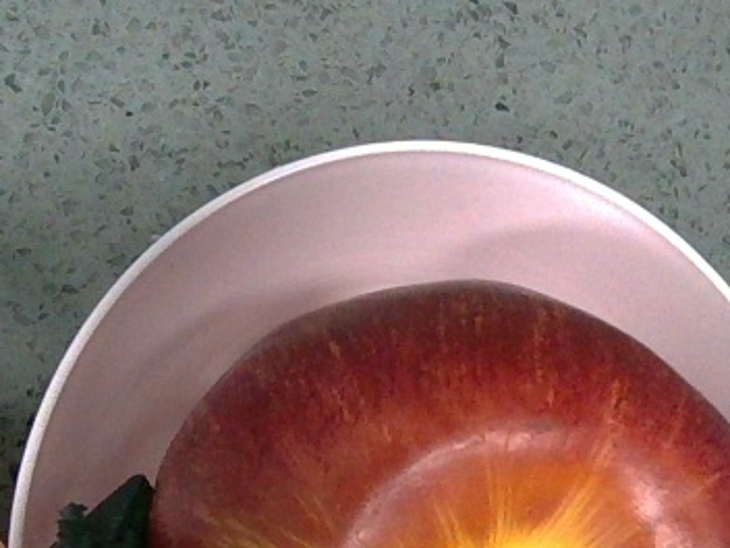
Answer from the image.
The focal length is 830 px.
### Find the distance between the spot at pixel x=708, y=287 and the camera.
13 cm.

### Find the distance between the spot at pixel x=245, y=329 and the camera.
14 cm.

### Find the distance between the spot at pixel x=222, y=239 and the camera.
12 cm.

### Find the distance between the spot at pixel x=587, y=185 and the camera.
13 cm.

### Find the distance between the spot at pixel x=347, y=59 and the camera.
19 cm.

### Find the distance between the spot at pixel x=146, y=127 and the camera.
17 cm.

